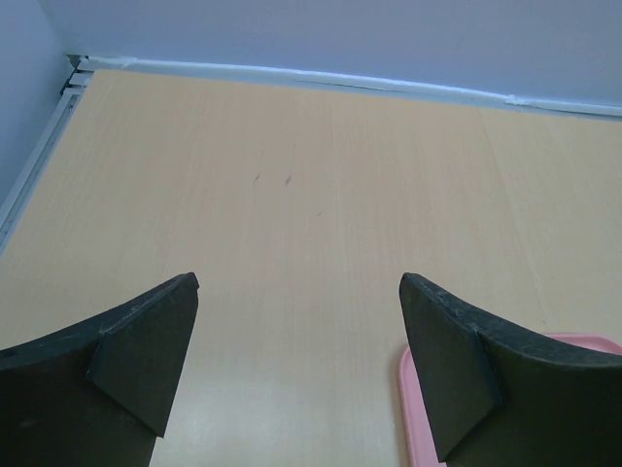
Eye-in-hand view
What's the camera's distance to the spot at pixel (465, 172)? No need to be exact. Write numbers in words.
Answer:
forty-five centimetres
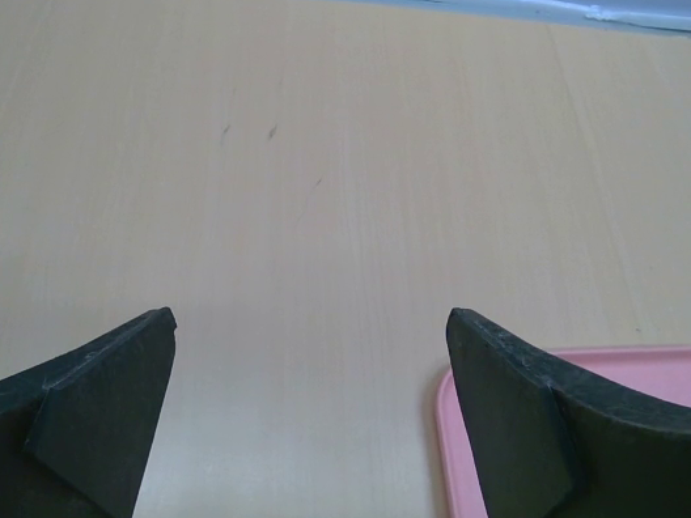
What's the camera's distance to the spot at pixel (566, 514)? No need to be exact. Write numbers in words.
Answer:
eight centimetres
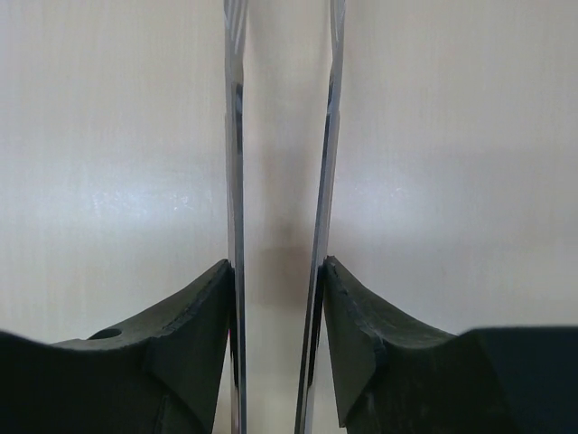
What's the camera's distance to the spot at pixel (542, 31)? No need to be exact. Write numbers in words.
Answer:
eighteen centimetres
